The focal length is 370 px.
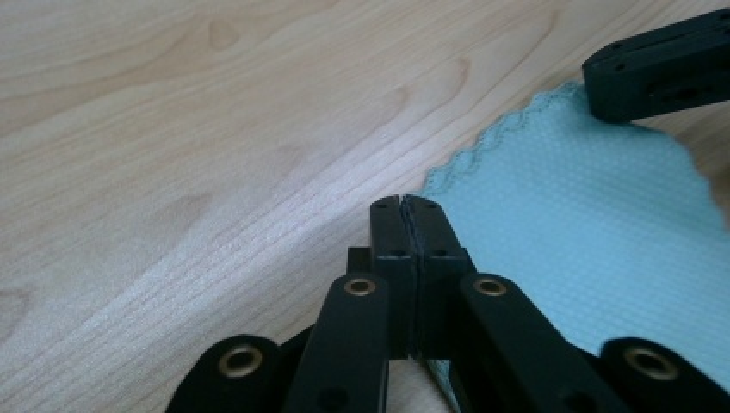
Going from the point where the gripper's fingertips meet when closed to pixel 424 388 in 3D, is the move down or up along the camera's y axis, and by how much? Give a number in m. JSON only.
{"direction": "down", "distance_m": 0.043}

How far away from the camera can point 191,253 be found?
0.356 ft

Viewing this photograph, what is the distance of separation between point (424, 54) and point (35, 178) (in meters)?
0.143

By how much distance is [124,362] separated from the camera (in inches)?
3.74

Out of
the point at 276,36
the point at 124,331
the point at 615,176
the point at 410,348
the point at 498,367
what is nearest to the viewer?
the point at 498,367

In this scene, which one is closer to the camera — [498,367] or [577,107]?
[498,367]

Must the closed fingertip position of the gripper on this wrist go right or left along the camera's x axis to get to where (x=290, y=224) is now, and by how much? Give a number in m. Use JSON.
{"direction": "left", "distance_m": 0.034}

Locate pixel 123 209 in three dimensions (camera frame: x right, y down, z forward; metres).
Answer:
(-0.072, 0.001, 0.111)

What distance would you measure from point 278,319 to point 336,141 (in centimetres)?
6.2

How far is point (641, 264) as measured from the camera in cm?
11.1

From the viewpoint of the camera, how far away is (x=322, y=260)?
0.114 meters

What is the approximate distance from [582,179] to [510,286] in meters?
0.075

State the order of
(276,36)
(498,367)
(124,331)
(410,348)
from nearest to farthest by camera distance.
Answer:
(498,367)
(410,348)
(124,331)
(276,36)

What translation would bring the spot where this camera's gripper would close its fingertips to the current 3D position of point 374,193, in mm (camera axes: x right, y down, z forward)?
(-7, -11, 14)

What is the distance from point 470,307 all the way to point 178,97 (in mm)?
119

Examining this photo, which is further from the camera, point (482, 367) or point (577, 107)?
point (577, 107)

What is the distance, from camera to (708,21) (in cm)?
12.0

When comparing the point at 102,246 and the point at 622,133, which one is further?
the point at 622,133

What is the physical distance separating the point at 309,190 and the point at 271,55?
0.059 metres

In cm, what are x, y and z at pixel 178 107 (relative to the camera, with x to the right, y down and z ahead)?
(-6.4, -3.4, 12.8)

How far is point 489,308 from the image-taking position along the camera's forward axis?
0.064 metres

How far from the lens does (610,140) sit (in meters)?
0.131

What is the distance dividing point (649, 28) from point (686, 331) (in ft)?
0.533

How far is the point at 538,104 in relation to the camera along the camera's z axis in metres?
0.143

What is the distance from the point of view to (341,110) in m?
0.137

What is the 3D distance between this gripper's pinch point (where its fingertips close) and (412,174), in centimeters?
2.6

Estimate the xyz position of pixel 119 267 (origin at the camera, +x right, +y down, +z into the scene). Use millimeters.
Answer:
(-69, 17, 104)
